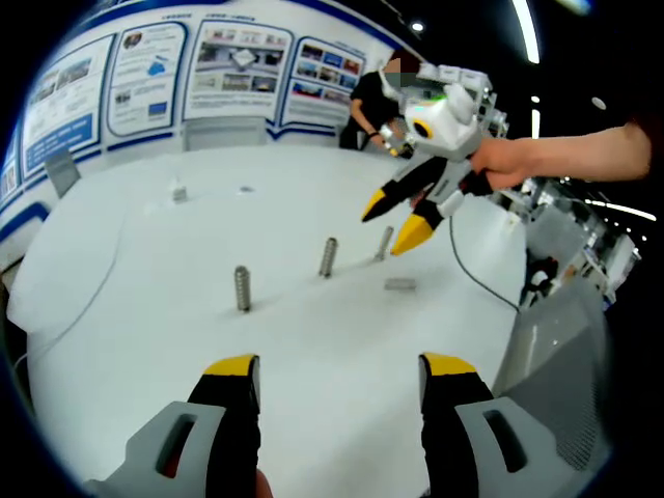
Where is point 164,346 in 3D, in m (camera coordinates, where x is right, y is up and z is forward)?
(-0.173, -0.093, 0.158)

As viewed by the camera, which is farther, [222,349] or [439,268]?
[439,268]

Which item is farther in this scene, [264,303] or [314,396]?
[264,303]

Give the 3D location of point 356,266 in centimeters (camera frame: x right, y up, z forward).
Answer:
(3.2, -1.9, 33.8)

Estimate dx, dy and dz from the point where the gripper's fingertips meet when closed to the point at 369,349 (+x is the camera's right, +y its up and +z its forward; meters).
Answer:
(0.033, -0.044, 0.105)

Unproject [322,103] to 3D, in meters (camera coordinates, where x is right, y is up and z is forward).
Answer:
(-0.155, 1.723, 2.089)

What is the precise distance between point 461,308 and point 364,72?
2.998 m

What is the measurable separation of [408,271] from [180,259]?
14.06 inches

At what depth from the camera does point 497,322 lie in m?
0.289

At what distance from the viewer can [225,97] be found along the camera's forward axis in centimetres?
144.2

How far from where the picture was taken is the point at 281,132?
2051 millimetres

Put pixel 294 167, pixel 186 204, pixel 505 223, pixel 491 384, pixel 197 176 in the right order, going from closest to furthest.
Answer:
pixel 491 384
pixel 186 204
pixel 197 176
pixel 294 167
pixel 505 223

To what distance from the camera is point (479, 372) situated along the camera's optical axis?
0.206 m

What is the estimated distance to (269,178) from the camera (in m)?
0.576

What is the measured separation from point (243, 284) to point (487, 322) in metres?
0.358

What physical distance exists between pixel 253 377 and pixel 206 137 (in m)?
1.079

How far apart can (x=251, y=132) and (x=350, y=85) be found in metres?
1.979

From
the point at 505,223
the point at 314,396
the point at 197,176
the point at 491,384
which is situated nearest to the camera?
the point at 314,396

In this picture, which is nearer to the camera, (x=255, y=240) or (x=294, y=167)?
(x=255, y=240)

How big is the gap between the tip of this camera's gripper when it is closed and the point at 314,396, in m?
0.089

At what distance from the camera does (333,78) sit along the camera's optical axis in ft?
6.351

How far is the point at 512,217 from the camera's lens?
79.6 cm

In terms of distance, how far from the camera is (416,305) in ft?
0.957

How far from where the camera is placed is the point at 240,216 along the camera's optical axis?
38.2 cm

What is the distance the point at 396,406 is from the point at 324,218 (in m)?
0.360

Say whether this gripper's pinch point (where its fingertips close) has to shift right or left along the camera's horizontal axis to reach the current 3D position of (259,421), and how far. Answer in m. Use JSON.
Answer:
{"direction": "left", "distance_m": 0.066}

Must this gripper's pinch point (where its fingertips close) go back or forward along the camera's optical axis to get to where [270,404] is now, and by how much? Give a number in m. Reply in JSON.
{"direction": "forward", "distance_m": 0.036}
